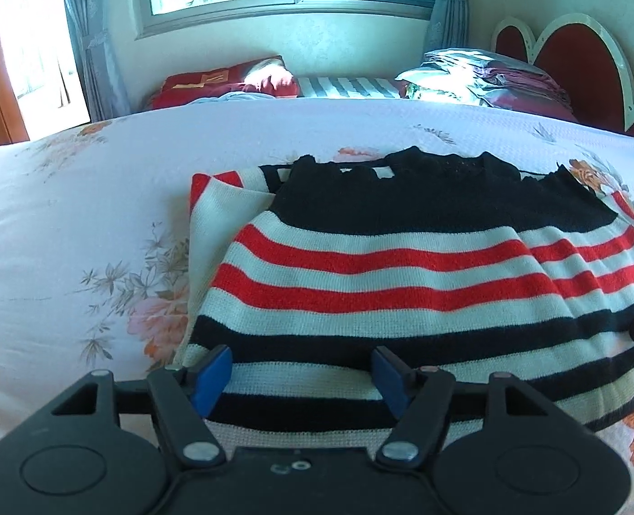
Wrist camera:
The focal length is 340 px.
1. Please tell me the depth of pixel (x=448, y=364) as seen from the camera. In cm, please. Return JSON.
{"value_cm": 15.3}
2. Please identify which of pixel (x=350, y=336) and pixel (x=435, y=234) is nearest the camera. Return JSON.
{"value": "pixel (x=350, y=336)"}
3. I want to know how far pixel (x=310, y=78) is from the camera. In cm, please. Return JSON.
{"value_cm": 159.2}
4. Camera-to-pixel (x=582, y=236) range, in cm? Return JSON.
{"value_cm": 23.4}
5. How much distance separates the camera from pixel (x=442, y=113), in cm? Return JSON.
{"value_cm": 44.9}
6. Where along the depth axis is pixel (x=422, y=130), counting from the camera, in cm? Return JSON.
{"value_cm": 39.9}
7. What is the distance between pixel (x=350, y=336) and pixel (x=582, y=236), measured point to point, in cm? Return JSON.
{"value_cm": 24.1}
